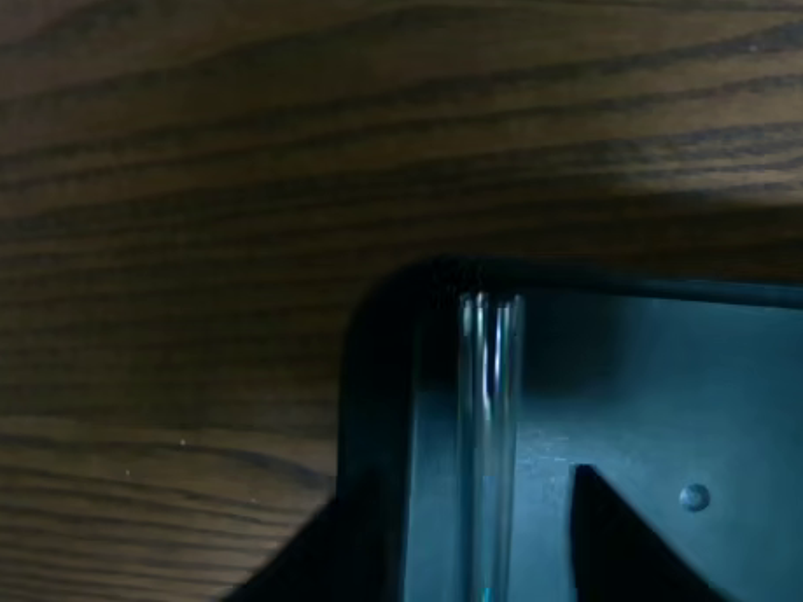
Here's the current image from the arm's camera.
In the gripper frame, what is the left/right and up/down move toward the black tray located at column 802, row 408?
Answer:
right by 3.6 in, then down by 1.1 in
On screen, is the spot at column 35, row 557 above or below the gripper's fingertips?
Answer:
below
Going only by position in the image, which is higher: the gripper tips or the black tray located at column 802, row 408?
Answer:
the black tray located at column 802, row 408
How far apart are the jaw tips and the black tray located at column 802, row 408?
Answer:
4.4 in
